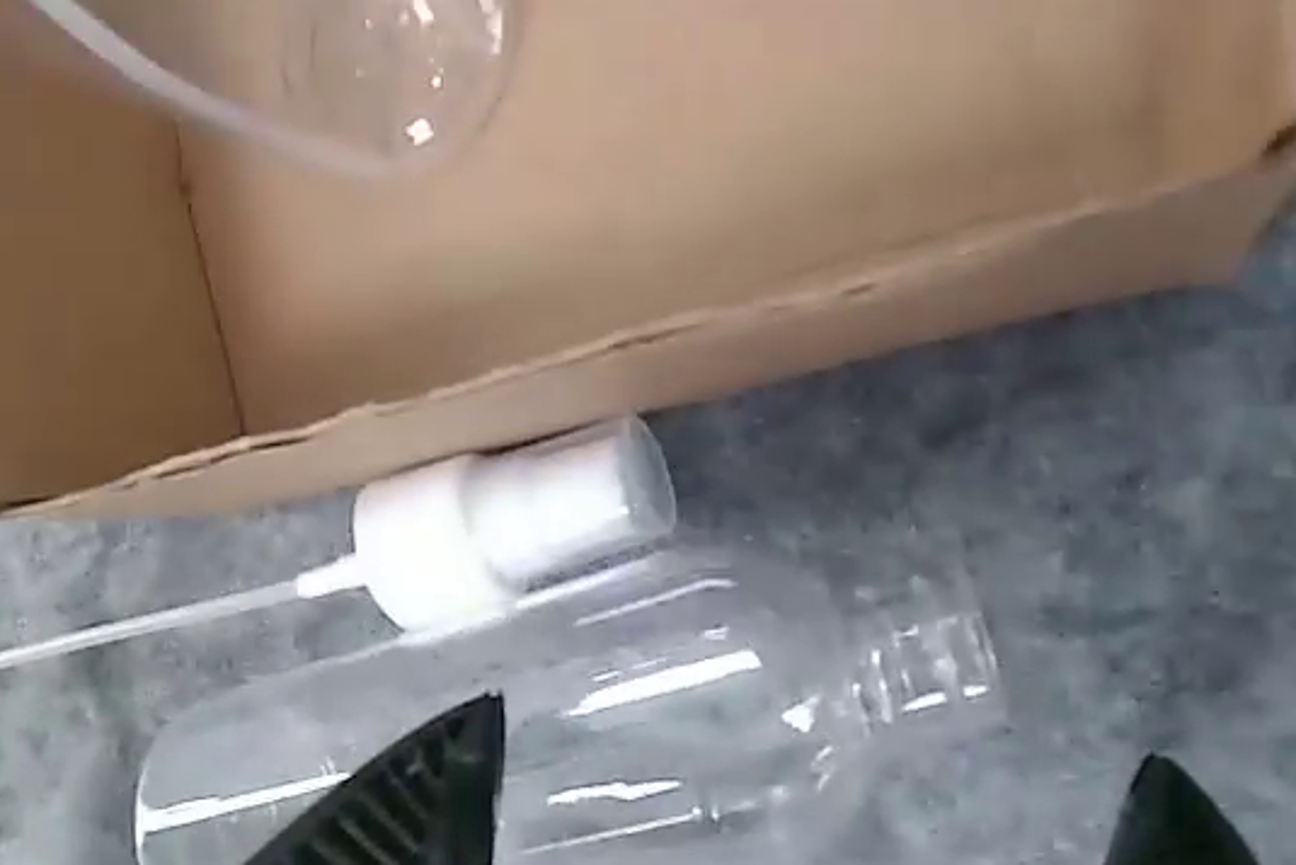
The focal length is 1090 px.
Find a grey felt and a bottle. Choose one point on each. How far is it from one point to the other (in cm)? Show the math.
Grey felt: at (1154, 471), depth ≈ 13.1 cm
Bottle: at (686, 694), depth ≈ 15.4 cm
Offset across the image ≈ 6.2 cm
Depth offset = 15.4 − 13.1 = 2.3 cm
Distance = √(offset across the image² + depth offset²) = √(6.2² + 2.3²) = 6.6 cm
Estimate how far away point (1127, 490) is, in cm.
13.2
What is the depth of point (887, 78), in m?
0.138
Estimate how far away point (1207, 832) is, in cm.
10.3
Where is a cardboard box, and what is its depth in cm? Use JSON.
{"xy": [735, 185], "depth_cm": 14.7}
